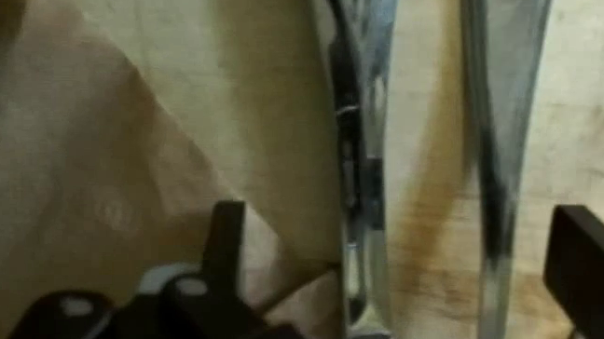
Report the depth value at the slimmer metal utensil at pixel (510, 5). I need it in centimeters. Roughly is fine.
17 cm or so.

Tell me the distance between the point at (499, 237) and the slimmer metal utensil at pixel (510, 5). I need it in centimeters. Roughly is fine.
Around 6 cm.

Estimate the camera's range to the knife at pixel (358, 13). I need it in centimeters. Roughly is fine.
I'd estimate 16 cm.

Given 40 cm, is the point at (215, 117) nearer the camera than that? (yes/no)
yes

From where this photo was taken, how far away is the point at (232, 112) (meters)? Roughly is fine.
Approximately 0.17 m.

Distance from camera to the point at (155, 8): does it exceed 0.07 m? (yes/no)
yes

